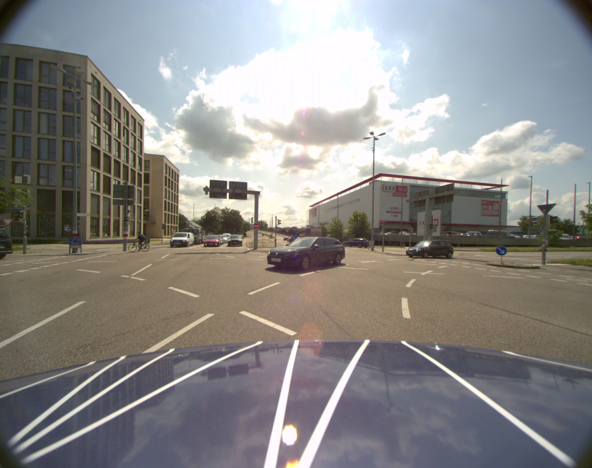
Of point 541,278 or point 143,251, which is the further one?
point 143,251

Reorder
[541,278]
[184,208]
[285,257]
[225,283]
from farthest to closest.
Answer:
[184,208], [541,278], [285,257], [225,283]

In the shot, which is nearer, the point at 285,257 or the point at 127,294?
the point at 127,294

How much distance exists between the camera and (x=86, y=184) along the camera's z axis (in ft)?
97.7

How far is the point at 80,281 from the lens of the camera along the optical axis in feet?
23.2

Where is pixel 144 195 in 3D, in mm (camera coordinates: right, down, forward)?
(-41437, -11141, 56616)

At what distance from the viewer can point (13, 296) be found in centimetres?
546

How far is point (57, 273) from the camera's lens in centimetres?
853

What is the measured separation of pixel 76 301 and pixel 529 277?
16031mm

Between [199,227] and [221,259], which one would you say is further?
[199,227]

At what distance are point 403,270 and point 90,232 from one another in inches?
1617

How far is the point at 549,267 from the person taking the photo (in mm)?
12299

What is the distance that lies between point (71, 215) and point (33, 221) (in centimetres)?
429

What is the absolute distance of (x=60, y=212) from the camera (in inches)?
1147

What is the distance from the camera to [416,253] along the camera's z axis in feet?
57.8

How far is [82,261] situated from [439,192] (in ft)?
92.5

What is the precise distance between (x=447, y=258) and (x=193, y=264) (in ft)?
62.4

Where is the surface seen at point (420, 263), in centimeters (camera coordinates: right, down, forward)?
(796, 173, 1341)

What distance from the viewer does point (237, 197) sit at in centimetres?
2102

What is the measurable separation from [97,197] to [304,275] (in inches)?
1569

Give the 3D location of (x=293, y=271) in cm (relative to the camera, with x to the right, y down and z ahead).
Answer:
(-16, 157, 945)

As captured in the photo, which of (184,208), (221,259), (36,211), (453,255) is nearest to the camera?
(221,259)

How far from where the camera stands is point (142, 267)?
10.0 metres
